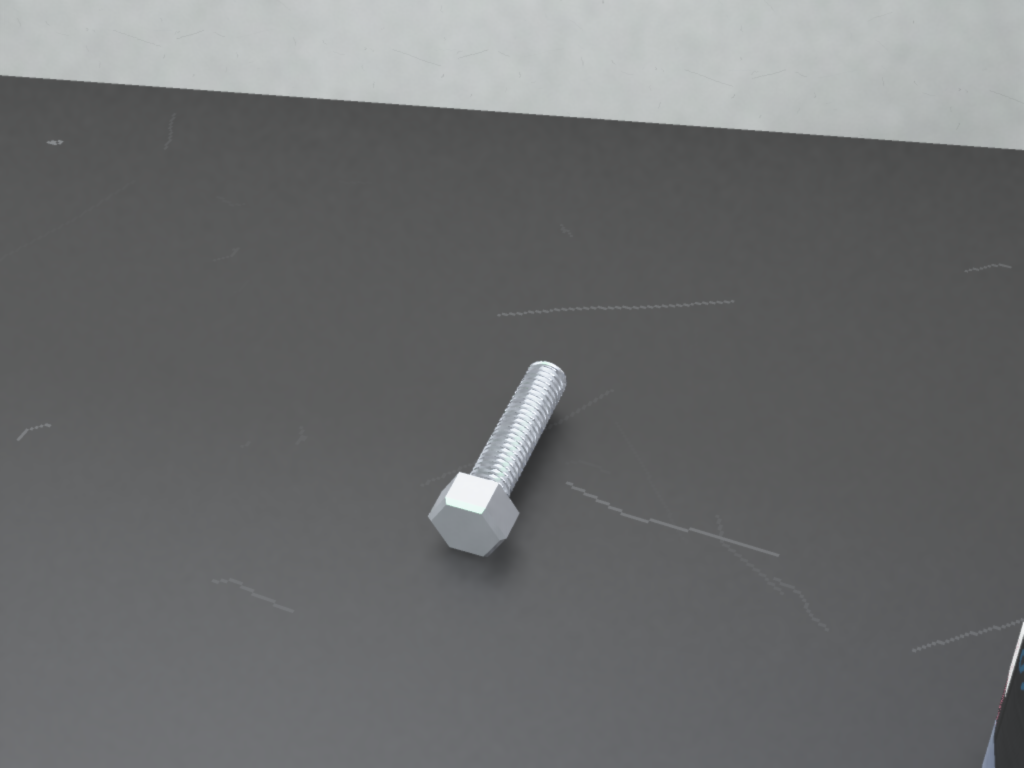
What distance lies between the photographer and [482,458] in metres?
0.30

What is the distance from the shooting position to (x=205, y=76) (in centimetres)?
39.6

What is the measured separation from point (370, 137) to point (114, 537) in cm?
12.3

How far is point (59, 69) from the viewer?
0.40 m

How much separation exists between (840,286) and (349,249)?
100mm

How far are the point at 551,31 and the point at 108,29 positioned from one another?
10.2cm

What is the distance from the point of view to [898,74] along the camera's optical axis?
1.203ft

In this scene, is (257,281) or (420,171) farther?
(420,171)

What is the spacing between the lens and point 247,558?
11.62 inches

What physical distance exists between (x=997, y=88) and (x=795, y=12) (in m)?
0.05

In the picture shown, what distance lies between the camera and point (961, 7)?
35.4cm

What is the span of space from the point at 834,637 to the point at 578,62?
0.15 m

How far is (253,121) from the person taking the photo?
389mm

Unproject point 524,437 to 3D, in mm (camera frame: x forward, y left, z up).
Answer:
(303, -2, -9)

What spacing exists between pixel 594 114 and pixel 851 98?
57mm

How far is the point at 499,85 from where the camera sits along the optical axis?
1.262 feet

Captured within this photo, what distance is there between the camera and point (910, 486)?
0.997ft

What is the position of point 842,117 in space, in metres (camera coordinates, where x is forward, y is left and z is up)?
(0.376, -0.072, 0.058)

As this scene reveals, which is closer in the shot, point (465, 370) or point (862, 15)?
point (465, 370)

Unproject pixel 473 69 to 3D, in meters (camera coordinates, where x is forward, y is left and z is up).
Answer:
(0.383, 0.009, 0.070)
